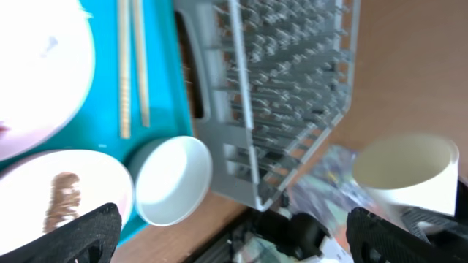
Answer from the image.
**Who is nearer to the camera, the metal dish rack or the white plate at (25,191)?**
The white plate

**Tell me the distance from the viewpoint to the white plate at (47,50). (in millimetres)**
207 mm

